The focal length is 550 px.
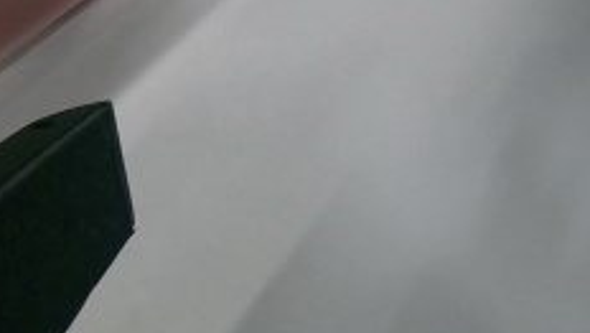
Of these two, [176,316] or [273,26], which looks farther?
[273,26]

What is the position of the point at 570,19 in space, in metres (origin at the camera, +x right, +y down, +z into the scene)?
(0.087, -0.047, 0.164)

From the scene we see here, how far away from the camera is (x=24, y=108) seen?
178mm

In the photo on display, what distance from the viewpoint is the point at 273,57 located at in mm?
174

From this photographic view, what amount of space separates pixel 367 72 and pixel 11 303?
0.390ft

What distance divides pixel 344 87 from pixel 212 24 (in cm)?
5.2

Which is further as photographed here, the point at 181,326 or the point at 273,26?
the point at 273,26

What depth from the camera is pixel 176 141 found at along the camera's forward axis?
16.4cm

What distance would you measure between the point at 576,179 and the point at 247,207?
0.088 meters

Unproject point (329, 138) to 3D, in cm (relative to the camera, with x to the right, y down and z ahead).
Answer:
(1.0, -0.8, 15.7)

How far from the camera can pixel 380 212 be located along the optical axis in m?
0.144

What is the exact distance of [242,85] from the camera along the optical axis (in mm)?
170

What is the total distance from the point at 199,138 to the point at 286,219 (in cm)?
3.7

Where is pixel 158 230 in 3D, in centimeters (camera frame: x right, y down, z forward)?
(-3.5, 1.6, 15.1)

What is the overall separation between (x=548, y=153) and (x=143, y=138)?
11.5 cm

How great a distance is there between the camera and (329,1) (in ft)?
0.596

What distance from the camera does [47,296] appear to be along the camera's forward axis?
0.077m

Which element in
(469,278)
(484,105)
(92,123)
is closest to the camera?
(92,123)

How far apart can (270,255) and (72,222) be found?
6.7cm

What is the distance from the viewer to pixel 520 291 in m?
0.129

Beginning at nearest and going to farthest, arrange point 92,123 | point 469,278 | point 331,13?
point 92,123, point 469,278, point 331,13

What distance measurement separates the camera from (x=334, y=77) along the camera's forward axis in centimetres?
16.7

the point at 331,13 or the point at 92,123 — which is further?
the point at 331,13
